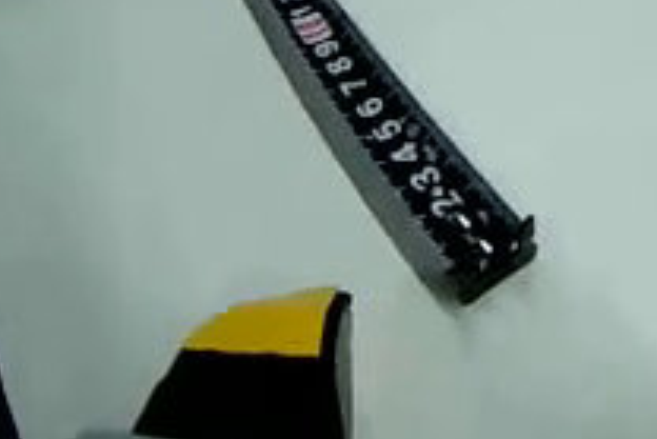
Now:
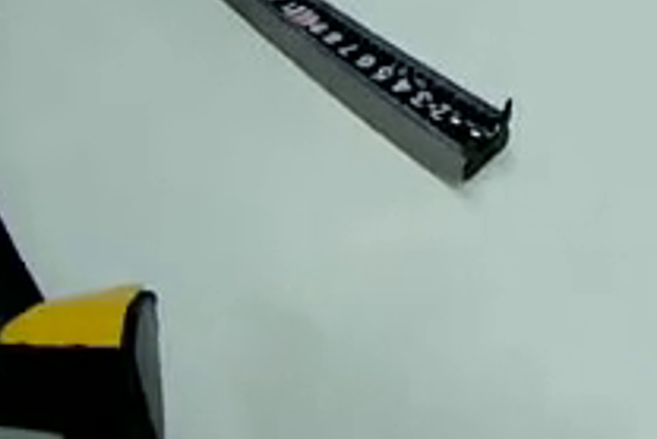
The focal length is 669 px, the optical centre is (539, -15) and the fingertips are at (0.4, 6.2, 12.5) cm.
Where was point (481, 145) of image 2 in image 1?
[487, 256]
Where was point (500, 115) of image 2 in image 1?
[521, 216]
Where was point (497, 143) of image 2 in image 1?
[514, 261]
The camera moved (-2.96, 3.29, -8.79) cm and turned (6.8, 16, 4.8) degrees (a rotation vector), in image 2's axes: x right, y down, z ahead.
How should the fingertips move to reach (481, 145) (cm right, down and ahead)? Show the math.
Same point in image 1: (487, 256)
Lens distortion: large, but it mostly cancels out here
With the camera's turn undone = (487, 256) rotated by (-6.8, -16, -4.8) degrees = (310, 387)
Disparity in y = 387 - 145 = 242 px
Pixels from centre = 387 - (-15) = 402 px
Depth = (focal length × move down - pixels from centre × move ahead) / disparity = (669 × 3.29 - 402 × (-8.79)) / 242 = (2201.01 - (-3533.58)) / 242 = 5734.59 / 242 = 23.7 cm
Right of the camera = (x - centre x) × depth / focal length = (481 - 539) × 23.7 / 669 = -2.1 cm
Down from the camera = (y - centre y) × depth / focal length = (145 - (-15)) × 23.7 / 669 = 5.7 cm
Offset = (right, down, depth) - fingertips = (-2.1, 5.7, 23.7) - (0.4, 6.2, 12.5) = (-2.5, -0.5, 11.2) cm
Would the fingertips close on that exact spot? no
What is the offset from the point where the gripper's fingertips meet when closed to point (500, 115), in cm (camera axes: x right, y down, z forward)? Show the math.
Same point in image 1: (521, 216)
Lens distortion: small
With the camera's turn undone = (521, 216) rotated by (-6.8, -16, -4.8) degrees = (347, 332)
Disparity in y = 332 - 115 = 217 px
Pixels from centre = 332 - (-15) = 347 px
Depth = (focal length × move down - pixels from centre × move ahead) / disparity = (669 × 3.29 - 347 × (-8.79)) / 217 = (2201.01 - (-3050.13)) / 217 = 5251.14 / 217 = 24.2 cm
Right of the camera = (x - centre x) × depth / focal length = (500 - 539) × 24.2 / 669 = -1.4 cm
Down from the camera = (y - centre y) × depth / focal length = (115 - (-15)) × 24.2 / 669 = 4.7 cm
Offset = (right, down, depth) - fingertips = (-1.4, 4.7, 24.2) - (0.4, 6.2, 12.5) = (-1.8, -1.5, 11.7) cm
Would the fingertips close on that exact spot? no
